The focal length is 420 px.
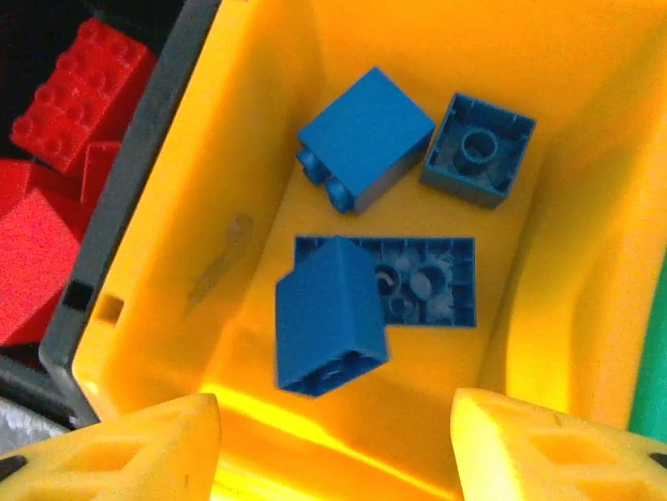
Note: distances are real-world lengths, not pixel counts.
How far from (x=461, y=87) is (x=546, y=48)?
0.107 feet

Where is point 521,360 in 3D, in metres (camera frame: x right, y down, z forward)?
(0.057, 0.033, 0.125)

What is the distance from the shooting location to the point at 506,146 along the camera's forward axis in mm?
158

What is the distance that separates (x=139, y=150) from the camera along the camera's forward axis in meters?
0.106

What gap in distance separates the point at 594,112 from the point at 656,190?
0.049 m

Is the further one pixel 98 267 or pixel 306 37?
pixel 306 37

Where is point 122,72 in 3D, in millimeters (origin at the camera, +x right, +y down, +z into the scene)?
(-89, -75, 174)

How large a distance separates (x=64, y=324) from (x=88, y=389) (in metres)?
0.017

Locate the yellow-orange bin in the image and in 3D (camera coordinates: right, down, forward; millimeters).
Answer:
(255, 102), at (-23, -44, 123)

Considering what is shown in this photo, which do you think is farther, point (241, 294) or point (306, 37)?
point (241, 294)

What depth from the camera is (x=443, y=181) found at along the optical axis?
0.159 meters

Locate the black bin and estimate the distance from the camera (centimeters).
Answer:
(134, 164), 10.6 centimeters

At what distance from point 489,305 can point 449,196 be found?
1.80 inches

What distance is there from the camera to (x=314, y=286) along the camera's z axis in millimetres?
127

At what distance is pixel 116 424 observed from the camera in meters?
0.075

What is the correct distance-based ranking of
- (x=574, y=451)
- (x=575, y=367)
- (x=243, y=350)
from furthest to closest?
1. (x=243, y=350)
2. (x=575, y=367)
3. (x=574, y=451)

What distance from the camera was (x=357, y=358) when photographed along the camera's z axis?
0.122 m

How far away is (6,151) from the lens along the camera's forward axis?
18.1 cm

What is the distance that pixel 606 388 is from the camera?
8.8cm
